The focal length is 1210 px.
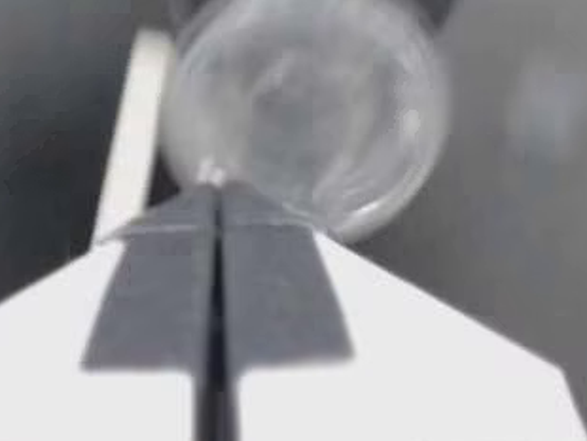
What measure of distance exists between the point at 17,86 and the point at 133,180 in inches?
1.58

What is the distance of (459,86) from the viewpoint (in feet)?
1.09

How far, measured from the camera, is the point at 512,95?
1.103 feet

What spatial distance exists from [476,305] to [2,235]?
0.373 ft

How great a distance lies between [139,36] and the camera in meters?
0.31

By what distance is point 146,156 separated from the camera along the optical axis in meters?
0.29

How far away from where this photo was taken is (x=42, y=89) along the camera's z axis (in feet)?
0.96

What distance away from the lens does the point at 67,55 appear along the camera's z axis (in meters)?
0.30

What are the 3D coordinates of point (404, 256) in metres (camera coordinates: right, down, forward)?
(0.027, 0.009, 0.297)

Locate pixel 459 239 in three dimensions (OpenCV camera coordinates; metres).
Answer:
(0.041, 0.005, 0.305)

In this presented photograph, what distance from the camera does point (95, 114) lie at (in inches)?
11.54

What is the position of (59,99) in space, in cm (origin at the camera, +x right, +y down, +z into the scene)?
(-5.7, -3.0, 29.3)

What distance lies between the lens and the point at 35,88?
0.961ft

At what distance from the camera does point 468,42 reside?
1.122 ft
